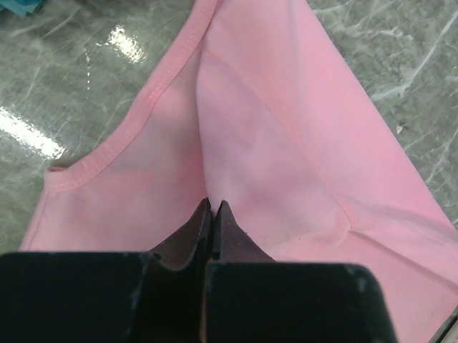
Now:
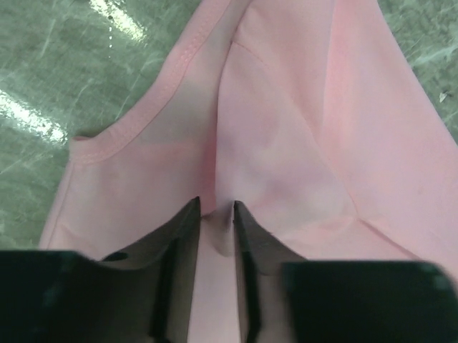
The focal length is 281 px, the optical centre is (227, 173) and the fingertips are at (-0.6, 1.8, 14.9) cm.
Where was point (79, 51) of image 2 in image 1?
[60, 93]
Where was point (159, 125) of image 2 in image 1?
[130, 156]
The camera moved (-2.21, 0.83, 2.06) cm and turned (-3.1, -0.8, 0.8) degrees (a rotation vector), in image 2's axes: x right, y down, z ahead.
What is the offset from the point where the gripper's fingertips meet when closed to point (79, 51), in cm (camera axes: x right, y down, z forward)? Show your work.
In image 1: (60, 93)
Lens distortion: small
Corrected for the turn = (60, 93) rotated by (3.1, 0.8, -0.8) degrees = (61, 79)
Disparity in y = 79 − 51 = 28 px
Pixels from centre = 79 − 173 = -94 px
Depth = (focal length × move down − pixels from centre × move ahead) ÷ disparity = (281 × 0.83 − (-94) × 2.06) ÷ 28 = (233.23 − (-193.64)) ÷ 28 = 426.87 ÷ 28 = 15.2 cm
Right of the camera = (x − centre x) × depth ÷ focal length = (79 − 227) × 15.2 ÷ 281 = -8.0 cm
Down from the camera = (y − centre y) × depth ÷ focal length = (51 − 173) × 15.2 ÷ 281 = -6.6 cm
From the fingertips = (right, down, depth) − fingertips = (-8.0, -6.6, 15.2) − (-0.6, 1.8, 14.9) = (-7.4, -8.4, 0.3) cm
Between the fingers? no
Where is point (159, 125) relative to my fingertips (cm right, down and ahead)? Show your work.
In image 1: (130, 156)
Lens distortion: small
Corrected for the turn = (130, 156) rotated by (3.1, 0.8, -0.8) degrees = (134, 142)
Disparity in x = 134 − 159 = -25 px
Pixels from centre = 134 − 227 = -93 px
Depth = (focal length × move right − pixels from centre × move ahead) ÷ disparity = (281 × (-2.21) − (-93) × 2.06) ÷ (-25) = (-621.01 − (-191.58)) ÷ (-25) = -429.43 ÷ (-25) = 17.2 cm
Right of the camera = (x − centre x) × depth ÷ focal length = (159 − 227) × 17.2 ÷ 281 = -4.2 cm
Down from the camera = (y − centre y) × depth ÷ focal length = (125 − 173) × 17.2 ÷ 281 = -2.9 cm
From the fingertips = (right, down, depth) − fingertips = (-4.2, -2.9, 17.2) − (-0.6, 1.8, 14.9) = (-3.6, -4.7, 2.3) cm
Between the fingers? no
